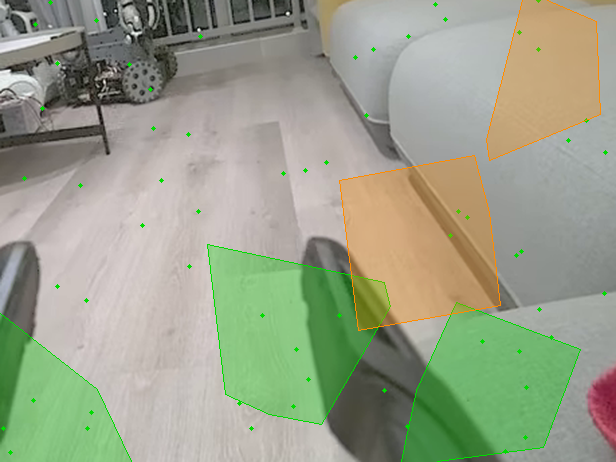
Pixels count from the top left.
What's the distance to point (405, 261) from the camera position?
1.357 m

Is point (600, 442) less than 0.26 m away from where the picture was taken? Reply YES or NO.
NO

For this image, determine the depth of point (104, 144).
2.445 m

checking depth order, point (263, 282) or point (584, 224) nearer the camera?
Point (584, 224)

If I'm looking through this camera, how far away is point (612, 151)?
0.793 m

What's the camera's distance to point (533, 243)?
0.888 m

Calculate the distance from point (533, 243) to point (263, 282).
0.580 m

